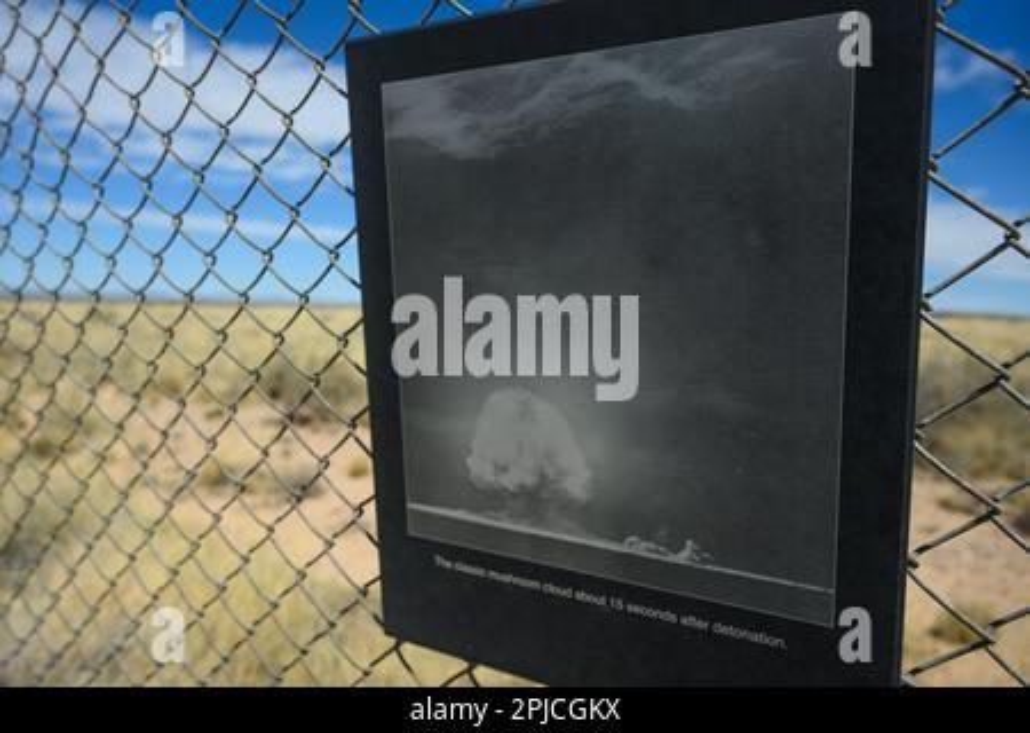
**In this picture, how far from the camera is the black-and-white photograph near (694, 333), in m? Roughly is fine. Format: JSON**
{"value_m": 0.78}

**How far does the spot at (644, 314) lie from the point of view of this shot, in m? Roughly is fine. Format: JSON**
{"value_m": 0.79}

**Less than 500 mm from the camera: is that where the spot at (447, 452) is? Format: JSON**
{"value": false}

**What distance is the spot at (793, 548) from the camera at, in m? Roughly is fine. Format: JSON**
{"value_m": 0.77}

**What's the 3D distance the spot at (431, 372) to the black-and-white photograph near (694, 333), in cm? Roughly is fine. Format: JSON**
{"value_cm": 21}

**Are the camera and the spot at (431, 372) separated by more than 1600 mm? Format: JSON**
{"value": false}

